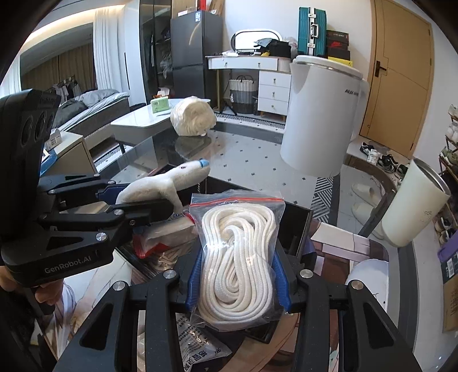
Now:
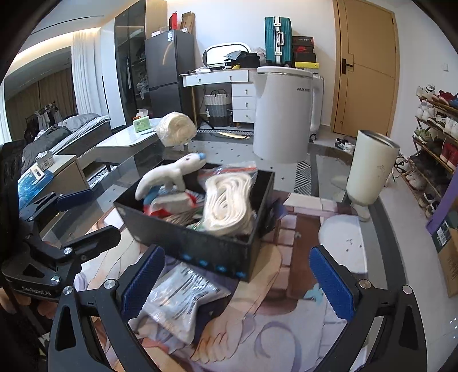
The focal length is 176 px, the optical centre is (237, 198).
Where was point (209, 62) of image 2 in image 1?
[237, 47]
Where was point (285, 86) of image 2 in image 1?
[329, 84]
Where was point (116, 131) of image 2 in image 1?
[135, 108]
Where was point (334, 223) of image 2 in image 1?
[364, 269]
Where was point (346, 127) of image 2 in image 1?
[373, 132]
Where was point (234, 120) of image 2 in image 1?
[258, 109]
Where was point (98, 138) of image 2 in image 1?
[114, 115]
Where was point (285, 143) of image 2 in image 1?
[320, 153]
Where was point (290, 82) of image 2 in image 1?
[337, 80]
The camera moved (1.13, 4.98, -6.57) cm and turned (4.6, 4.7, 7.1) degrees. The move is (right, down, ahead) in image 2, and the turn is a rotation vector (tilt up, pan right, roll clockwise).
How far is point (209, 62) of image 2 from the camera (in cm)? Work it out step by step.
Same point in image 1: (237, 47)
Lens distortion: too large to triangulate
Estimated depth ≈ 185.6 cm
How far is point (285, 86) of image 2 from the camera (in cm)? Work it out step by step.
Same point in image 1: (329, 84)
Lens distortion: too large to triangulate
Estimated depth ≈ 29.6 cm
